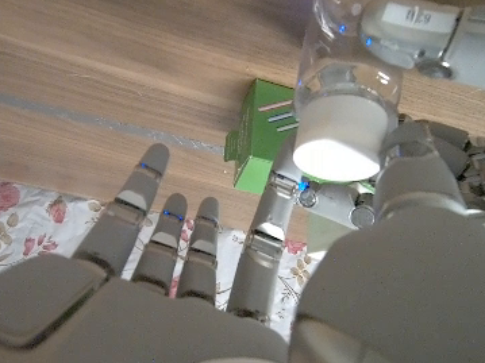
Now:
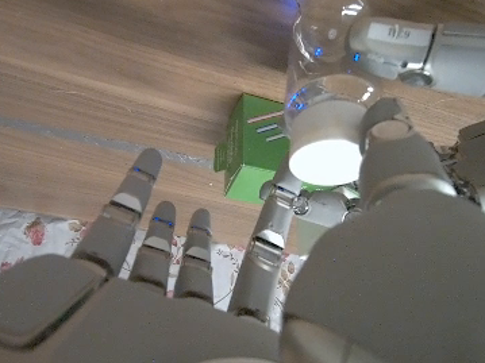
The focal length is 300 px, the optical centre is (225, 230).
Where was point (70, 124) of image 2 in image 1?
[84, 108]
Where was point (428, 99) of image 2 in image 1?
[462, 88]
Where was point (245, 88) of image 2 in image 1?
[258, 73]
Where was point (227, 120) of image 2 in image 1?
[240, 107]
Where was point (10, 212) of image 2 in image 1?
[33, 190]
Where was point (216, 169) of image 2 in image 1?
[226, 158]
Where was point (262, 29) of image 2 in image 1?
[276, 10]
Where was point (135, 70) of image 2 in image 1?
[145, 54]
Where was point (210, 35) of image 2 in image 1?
[220, 17]
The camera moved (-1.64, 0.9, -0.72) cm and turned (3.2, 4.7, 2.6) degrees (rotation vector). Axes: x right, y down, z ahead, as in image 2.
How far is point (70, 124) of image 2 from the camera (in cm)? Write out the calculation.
Match in image 1: (84, 108)
Lens distortion: small, but non-square pixels can throw off triangulation
Estimated depth: about 32.7 cm
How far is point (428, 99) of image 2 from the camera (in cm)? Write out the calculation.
Match in image 1: (462, 88)
Lens distortion: small, but non-square pixels can throw off triangulation
Estimated depth: about 27.6 cm
